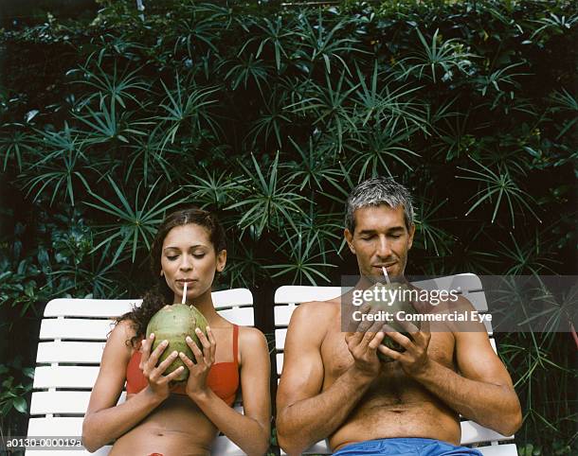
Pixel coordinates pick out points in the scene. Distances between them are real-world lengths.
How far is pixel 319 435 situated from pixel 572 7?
78.2 inches

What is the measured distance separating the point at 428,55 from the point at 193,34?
3.23 ft

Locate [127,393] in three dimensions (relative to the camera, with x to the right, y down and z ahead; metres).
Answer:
(-0.53, 0.54, 2.31)

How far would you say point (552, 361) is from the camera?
2.85 metres

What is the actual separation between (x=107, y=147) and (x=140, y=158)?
0.14 metres

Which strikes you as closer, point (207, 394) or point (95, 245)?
point (207, 394)

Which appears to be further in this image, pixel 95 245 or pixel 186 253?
pixel 95 245

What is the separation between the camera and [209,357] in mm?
1921

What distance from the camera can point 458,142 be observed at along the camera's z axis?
2.92 metres

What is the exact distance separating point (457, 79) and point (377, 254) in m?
1.08

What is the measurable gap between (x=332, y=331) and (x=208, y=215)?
580mm

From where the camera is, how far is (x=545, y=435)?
114 inches

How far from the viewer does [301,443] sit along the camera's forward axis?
7.08ft

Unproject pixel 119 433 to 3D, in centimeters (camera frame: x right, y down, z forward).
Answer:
(-53, 65, 220)

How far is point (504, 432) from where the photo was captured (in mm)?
2239

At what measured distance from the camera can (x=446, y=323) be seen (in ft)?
7.72

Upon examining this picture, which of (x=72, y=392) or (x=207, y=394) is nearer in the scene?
(x=207, y=394)

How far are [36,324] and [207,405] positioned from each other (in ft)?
3.88

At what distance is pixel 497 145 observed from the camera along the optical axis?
9.52ft

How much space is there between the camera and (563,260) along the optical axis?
2859 millimetres

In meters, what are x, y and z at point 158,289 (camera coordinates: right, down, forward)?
(-0.46, 0.22, 2.47)
